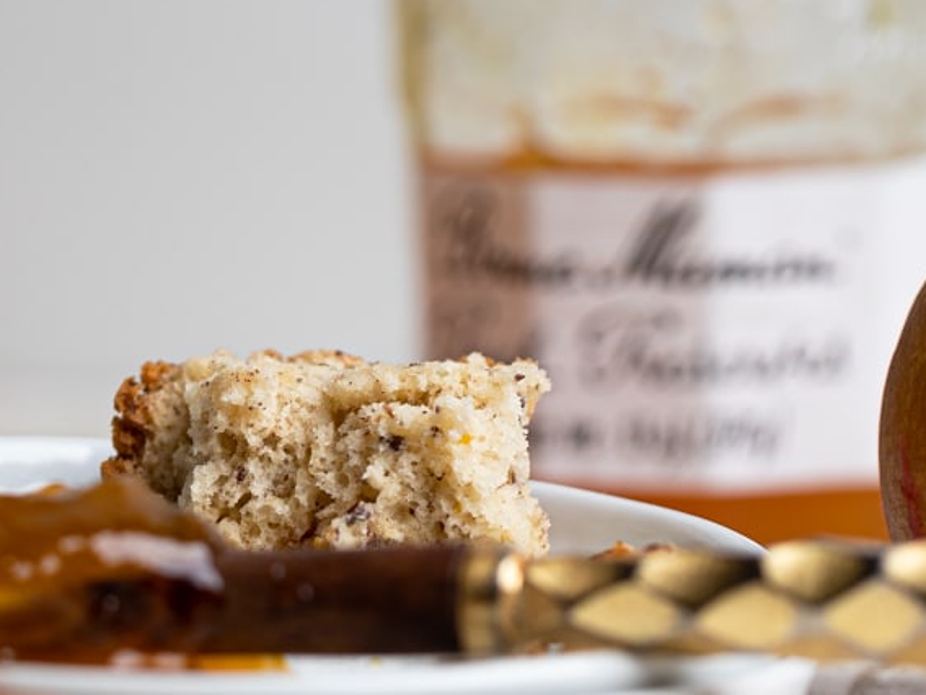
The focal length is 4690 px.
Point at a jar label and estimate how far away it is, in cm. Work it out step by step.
Pixel: (693, 310)
Edges: (429, 294), (899, 323)
Size in pixels = √((899 − 429)² + (323 − 294)²) = 471 px
Real size ≈ 6.4 cm
Depth = focal length × real size / size in pixels = 4690 × 6.4 / 471 = 63.7 cm
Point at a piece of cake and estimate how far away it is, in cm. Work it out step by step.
Pixel: (338, 449)
Edges: (114, 431), (525, 460)
Size in pixels = √((525 − 114)² + (460 − 431)²) = 412 px
Real size ≈ 4.5 cm
Depth = focal length × real size / size in pixels = 4690 × 4.5 / 412 = 51.2 cm
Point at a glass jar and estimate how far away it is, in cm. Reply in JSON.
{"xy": [698, 134], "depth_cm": 65.8}
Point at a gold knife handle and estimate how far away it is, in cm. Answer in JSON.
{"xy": [900, 602], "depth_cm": 45.7}
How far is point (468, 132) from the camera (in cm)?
67.7
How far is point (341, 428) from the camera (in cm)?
51.5
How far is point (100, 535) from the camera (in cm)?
46.9
